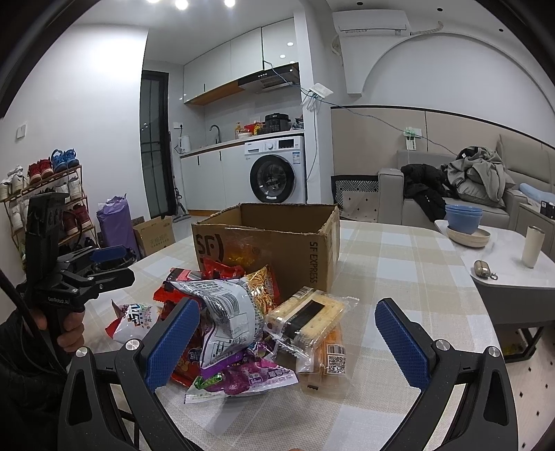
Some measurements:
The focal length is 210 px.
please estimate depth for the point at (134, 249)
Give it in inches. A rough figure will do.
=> ~66 in
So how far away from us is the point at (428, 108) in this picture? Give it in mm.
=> ~2212 mm
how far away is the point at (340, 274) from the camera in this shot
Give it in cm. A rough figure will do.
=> ~39 cm
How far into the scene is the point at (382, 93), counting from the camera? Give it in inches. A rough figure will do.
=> ~97 in
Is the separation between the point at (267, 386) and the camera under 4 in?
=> nope
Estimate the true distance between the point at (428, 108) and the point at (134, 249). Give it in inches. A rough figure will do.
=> ~160 in
